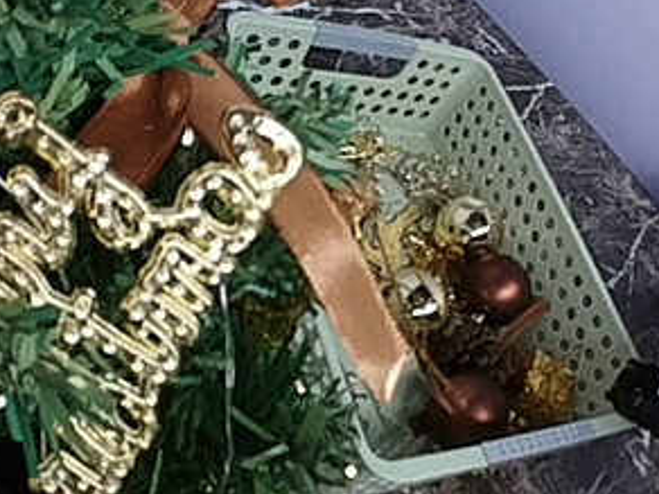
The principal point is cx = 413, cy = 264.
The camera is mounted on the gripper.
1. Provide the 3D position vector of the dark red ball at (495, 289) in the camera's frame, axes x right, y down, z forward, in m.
0.051, 0.016, 0.491
